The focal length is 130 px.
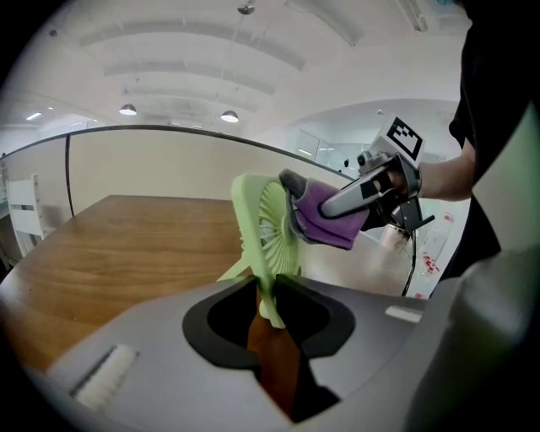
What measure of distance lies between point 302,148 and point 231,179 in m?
3.924

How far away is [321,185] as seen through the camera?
164mm

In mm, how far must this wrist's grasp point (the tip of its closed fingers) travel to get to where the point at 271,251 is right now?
20

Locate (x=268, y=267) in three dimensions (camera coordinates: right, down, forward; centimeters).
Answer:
(0.0, 5.0, 11.4)

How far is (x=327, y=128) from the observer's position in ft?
10.238

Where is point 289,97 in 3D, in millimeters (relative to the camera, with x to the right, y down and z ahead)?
(560, -3025, 2577)

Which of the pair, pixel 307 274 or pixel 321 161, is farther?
pixel 321 161

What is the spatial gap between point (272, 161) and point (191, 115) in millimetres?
5569

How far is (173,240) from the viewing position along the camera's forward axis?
21.2 cm

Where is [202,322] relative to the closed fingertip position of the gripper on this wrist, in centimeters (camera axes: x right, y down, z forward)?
(-3.9, -0.2, -6.5)

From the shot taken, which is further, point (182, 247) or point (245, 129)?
point (245, 129)

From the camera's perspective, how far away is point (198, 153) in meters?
0.431

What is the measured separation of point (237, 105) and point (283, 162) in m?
4.811

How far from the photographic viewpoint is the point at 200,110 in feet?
11.780

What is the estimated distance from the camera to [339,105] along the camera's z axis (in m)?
1.538

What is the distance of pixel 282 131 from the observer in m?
3.145

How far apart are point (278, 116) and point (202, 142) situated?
3766 mm

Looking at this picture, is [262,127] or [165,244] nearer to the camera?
[165,244]

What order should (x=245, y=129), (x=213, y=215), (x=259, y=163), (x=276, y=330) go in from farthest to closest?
(x=245, y=129), (x=259, y=163), (x=213, y=215), (x=276, y=330)

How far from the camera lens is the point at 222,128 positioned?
453.2cm

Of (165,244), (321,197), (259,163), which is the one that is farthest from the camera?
(259,163)

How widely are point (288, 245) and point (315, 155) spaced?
4.617 meters

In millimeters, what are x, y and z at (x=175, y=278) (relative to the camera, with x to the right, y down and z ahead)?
(-127, 89, 141)

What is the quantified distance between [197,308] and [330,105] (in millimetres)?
2773

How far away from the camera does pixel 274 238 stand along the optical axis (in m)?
0.130

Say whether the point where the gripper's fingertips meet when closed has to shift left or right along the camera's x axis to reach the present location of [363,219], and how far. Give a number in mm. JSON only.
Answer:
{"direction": "right", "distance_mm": 119}

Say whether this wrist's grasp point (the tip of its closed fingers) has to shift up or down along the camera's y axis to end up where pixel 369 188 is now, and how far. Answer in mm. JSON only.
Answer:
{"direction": "up", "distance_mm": 85}
